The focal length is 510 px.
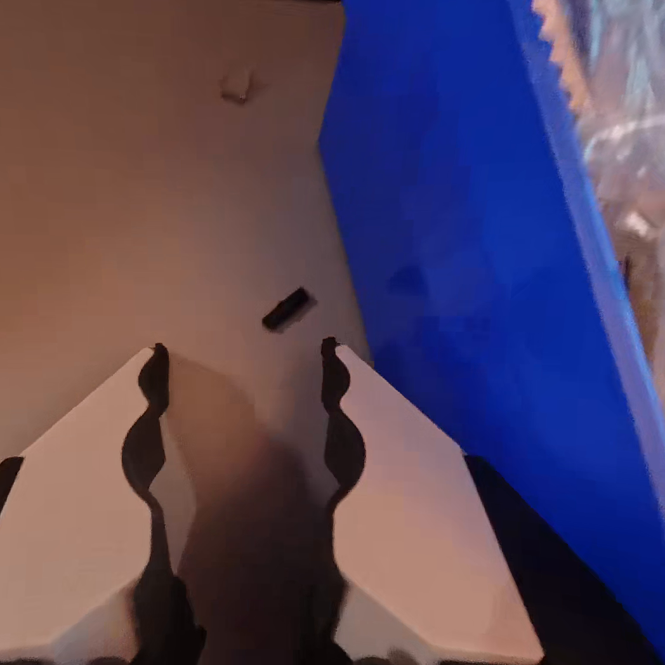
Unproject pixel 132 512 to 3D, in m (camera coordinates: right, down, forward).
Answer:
(-0.032, 0.028, 0.073)

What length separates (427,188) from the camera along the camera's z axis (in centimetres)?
10.6

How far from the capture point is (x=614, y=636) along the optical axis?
6.7cm

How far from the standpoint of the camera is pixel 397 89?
0.366 feet

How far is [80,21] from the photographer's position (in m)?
0.169

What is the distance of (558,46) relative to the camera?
7.3 centimetres

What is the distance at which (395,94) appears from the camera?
0.113 metres

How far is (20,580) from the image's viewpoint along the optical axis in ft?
0.193

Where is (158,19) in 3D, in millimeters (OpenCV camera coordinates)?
(-60, -102, 177)

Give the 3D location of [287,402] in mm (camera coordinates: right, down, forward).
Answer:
(-16, 23, 156)

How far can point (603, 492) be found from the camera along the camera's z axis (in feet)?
0.232

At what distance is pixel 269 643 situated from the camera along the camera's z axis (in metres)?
0.136
